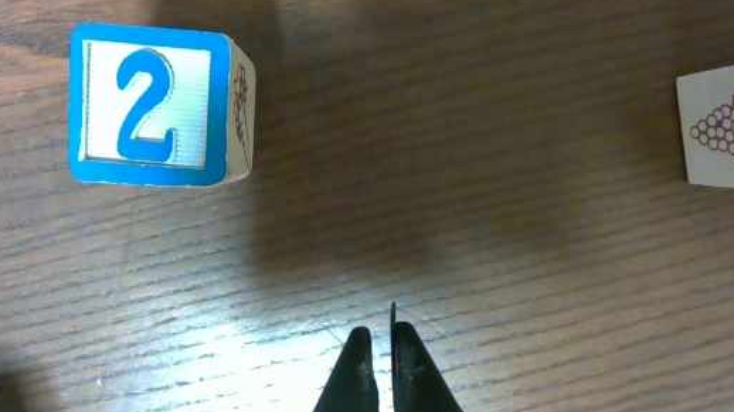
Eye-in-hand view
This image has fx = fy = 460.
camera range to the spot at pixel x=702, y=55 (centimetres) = 12.5
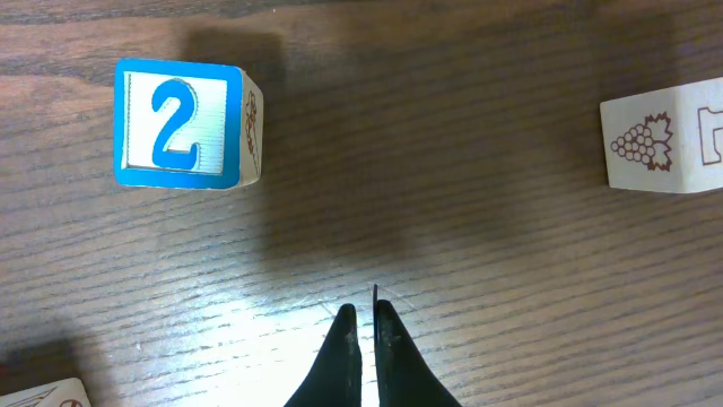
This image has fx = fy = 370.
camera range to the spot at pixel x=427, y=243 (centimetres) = 12.5
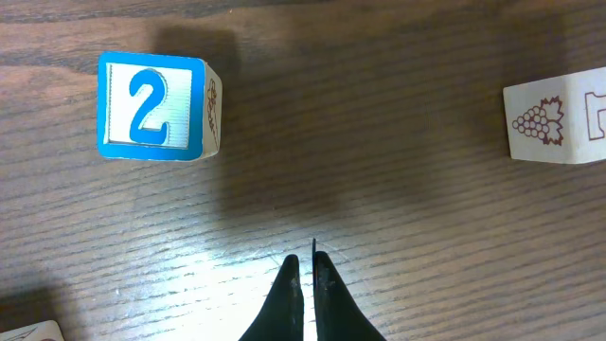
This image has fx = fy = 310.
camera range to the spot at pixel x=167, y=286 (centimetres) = 12.2
